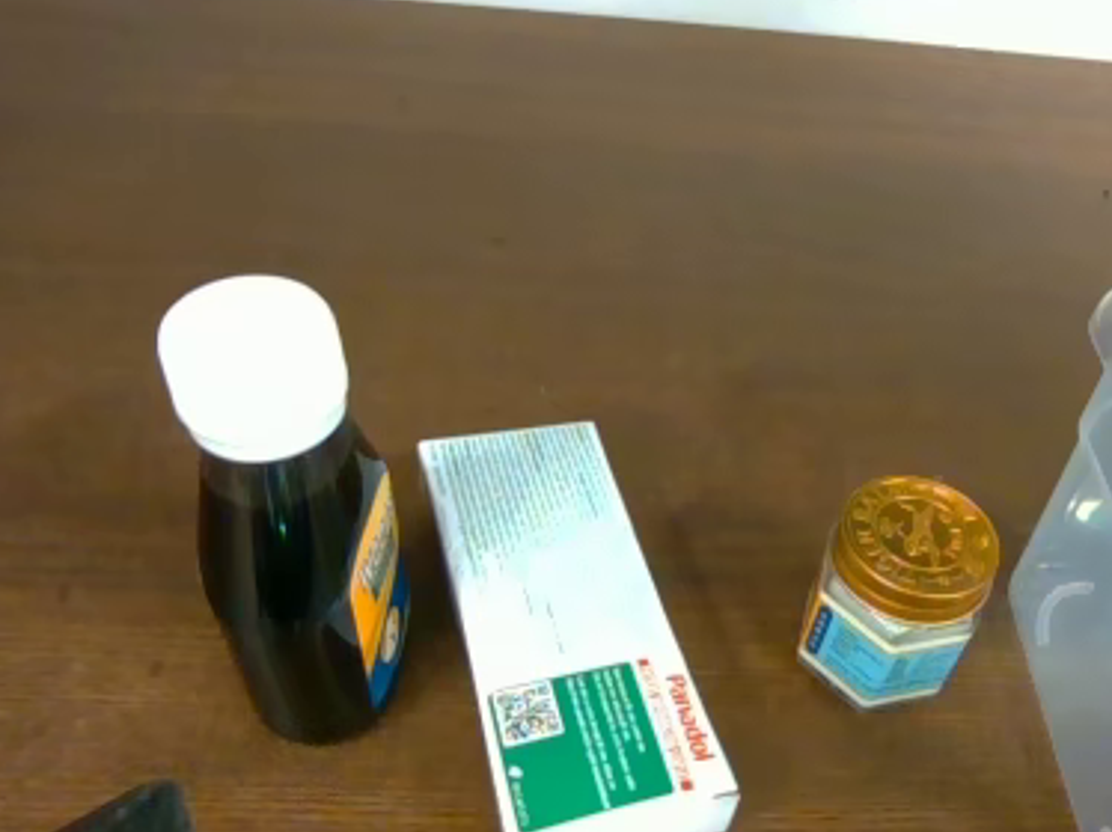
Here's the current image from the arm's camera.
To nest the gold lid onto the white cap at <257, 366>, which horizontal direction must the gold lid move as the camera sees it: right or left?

left

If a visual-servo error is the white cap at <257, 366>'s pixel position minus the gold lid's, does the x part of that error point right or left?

left

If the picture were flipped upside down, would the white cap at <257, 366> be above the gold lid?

no

